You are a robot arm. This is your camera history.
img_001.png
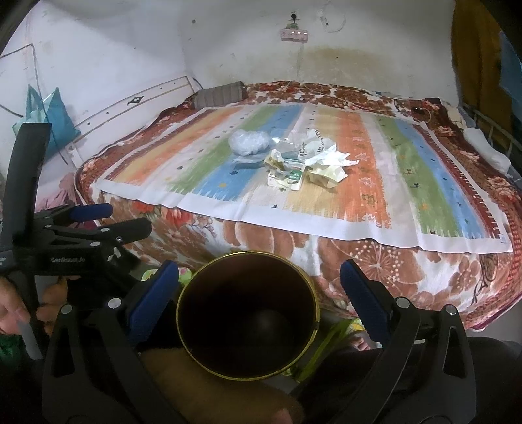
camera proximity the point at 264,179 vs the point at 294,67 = the point at 264,179
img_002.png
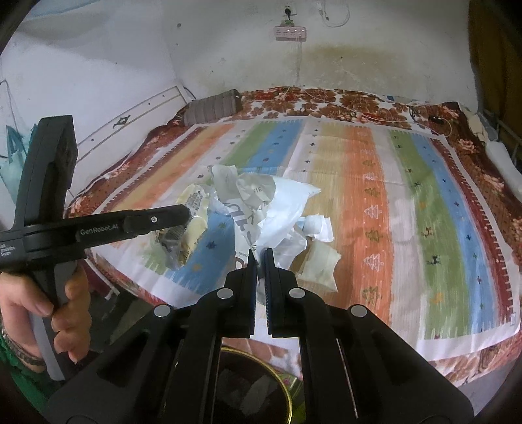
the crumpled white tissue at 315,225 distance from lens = 15.8in
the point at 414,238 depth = 12.9in
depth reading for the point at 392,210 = 15.5in
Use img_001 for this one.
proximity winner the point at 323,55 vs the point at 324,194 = the point at 324,194
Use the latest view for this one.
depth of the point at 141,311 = 33.3in
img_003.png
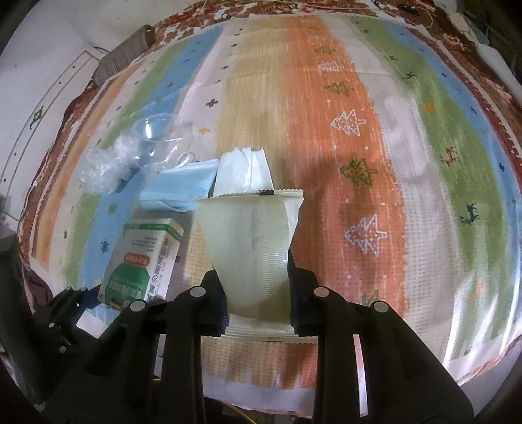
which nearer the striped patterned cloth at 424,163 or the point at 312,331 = the point at 312,331
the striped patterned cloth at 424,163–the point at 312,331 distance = 8.6in
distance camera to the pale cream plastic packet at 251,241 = 3.6in
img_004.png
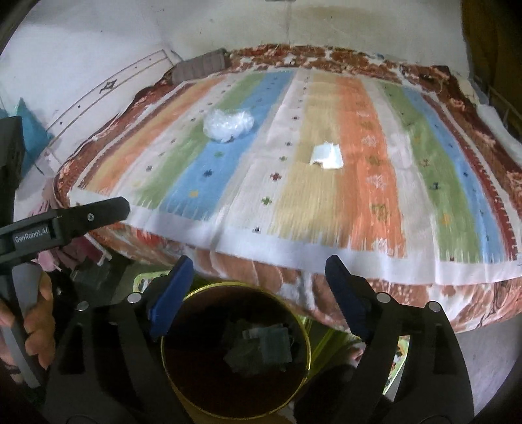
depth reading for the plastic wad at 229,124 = 16.3in
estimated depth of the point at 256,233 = 11.6in
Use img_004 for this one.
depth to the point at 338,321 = 11.3in
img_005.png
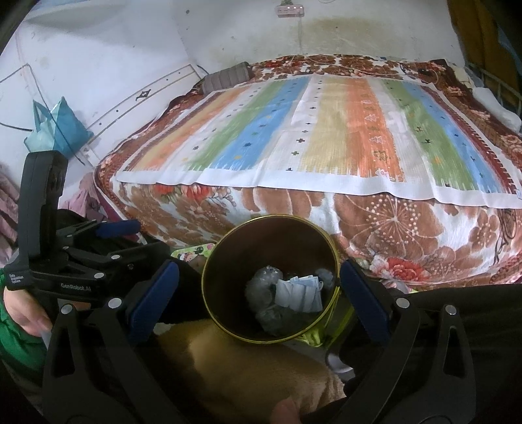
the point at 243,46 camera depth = 45.7in
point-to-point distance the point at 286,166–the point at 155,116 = 47.4in
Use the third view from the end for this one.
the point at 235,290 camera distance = 3.3in
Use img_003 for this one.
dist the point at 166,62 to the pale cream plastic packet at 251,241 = 24.4in
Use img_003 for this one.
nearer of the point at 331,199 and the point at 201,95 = the point at 331,199
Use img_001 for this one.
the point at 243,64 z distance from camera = 48.8in
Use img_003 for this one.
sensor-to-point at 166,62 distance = 17.0in
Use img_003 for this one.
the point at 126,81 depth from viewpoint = 19.3in
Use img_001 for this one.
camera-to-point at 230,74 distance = 52.4in
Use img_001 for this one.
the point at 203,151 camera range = 25.3in
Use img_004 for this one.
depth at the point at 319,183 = 13.3in
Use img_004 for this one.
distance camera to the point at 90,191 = 18.1in
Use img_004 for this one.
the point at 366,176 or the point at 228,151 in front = the point at 366,176
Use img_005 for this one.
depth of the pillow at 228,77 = 46.3in
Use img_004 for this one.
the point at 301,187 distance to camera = 13.2in
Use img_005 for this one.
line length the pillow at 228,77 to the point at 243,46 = 13.2in
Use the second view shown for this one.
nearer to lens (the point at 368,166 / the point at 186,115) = the point at 368,166
